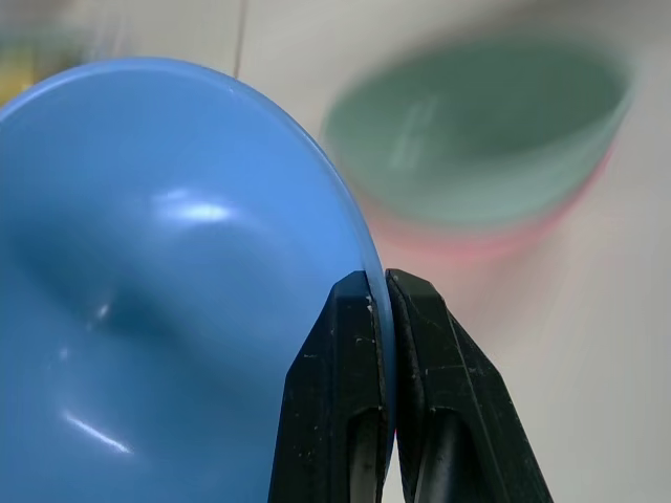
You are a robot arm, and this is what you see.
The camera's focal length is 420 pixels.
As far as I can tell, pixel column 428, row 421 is 6.0 cm from the camera.
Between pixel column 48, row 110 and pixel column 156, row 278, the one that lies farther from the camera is pixel column 156, row 278.
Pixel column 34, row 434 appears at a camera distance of 12.7 cm.
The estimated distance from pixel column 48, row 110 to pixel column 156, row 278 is 5.5 cm.
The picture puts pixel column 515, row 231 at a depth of 19.6 cm.
